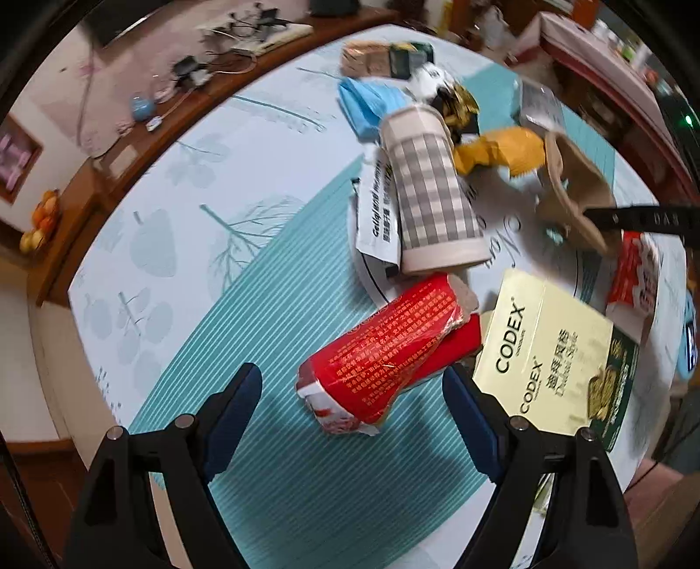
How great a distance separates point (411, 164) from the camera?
4.86 inches

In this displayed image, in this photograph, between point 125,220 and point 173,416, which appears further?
point 125,220

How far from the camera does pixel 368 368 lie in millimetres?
120

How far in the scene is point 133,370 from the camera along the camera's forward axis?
167mm

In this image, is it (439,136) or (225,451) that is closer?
(225,451)

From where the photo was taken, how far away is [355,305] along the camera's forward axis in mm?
169

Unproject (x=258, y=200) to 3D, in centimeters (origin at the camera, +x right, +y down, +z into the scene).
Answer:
(-7.1, -7.5, 19.4)

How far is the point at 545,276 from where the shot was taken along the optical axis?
16.4cm

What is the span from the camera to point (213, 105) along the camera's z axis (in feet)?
2.39

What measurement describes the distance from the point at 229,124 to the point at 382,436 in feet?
1.04

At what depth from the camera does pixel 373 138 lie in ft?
0.66

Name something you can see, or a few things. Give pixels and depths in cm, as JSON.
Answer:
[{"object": "grey checked paper cup", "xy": [431, 193], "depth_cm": 12.2}, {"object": "crushed red wrapper tube", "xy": [385, 350], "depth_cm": 12.0}]

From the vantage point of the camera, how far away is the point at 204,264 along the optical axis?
184 millimetres

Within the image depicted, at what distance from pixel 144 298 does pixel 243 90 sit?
26.9 centimetres

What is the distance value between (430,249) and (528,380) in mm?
91

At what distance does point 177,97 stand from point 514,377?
1.34 meters

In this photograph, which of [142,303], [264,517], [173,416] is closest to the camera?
[264,517]

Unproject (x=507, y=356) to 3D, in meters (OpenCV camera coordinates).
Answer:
(0.084, 0.032, 0.124)
